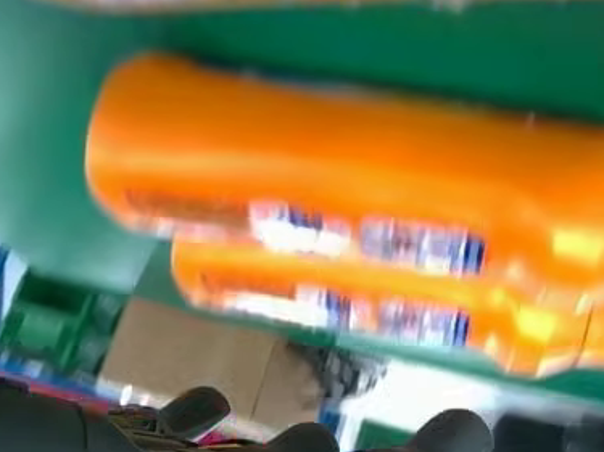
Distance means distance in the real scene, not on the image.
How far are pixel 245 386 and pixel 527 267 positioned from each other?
0.54 metres

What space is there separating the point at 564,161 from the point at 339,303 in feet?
0.55

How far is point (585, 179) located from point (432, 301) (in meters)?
0.14

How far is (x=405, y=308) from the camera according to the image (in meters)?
0.38

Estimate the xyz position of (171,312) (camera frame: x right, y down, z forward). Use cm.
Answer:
(-15.2, 10.3, 80.6)

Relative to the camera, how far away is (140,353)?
79.6cm

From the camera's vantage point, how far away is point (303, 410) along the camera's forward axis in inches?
33.44

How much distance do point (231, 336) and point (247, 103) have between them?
52.9 cm

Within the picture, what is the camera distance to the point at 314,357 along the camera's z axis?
808mm

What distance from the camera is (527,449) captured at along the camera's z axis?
32.18 inches

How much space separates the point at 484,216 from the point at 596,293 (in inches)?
2.31

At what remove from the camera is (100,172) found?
1.021 ft

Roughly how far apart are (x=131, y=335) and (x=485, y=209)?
0.62 metres

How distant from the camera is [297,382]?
2.691 ft

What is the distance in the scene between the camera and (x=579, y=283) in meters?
0.27

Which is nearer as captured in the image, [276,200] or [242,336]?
[276,200]

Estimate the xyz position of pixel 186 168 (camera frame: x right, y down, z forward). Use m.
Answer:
(-0.049, -0.024, 0.294)

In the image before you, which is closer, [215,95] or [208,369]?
[215,95]

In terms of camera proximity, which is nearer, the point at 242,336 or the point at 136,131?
the point at 136,131

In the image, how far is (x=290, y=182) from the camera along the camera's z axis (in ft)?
0.93

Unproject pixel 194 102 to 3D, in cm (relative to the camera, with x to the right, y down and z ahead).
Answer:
(-4.5, -5.1, 29.4)
